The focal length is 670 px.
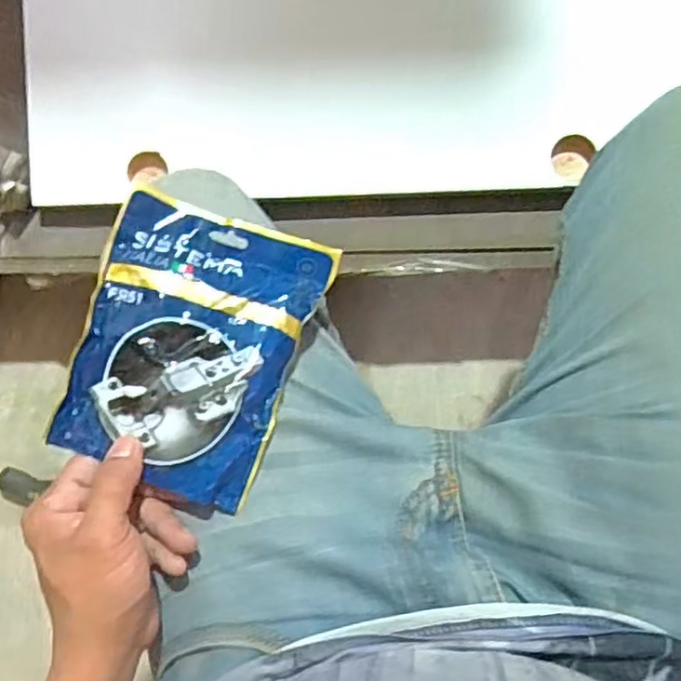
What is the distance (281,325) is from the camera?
16.03 inches

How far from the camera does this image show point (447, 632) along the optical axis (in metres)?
0.356

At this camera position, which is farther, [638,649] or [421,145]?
[421,145]

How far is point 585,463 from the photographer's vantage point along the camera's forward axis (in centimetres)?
36.7

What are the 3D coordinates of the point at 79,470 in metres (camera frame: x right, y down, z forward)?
(-0.143, 0.071, 0.369)

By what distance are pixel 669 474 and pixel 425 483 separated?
0.131 meters

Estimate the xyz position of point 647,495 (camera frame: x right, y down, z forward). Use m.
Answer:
(0.160, 0.081, 0.351)

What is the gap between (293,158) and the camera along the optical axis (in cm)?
58.1

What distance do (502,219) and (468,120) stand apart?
3.70 inches

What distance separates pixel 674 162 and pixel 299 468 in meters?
0.277

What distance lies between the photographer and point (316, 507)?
400 mm

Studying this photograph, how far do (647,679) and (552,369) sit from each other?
0.167 m

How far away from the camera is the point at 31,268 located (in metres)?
0.580

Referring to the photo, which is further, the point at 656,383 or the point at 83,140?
the point at 83,140

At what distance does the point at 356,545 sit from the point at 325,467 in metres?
0.051

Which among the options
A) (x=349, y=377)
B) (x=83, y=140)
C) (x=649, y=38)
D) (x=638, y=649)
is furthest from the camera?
(x=83, y=140)

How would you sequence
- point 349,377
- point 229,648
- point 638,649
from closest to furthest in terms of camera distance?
point 638,649 → point 229,648 → point 349,377

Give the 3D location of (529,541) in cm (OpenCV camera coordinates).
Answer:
(10.6, 11.2, 37.6)

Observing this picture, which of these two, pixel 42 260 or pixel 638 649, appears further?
pixel 42 260

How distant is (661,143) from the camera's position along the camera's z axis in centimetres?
38.8

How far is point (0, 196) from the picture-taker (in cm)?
55.1

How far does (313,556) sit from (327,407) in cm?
9.1

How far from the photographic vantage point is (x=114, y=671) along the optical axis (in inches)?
13.49
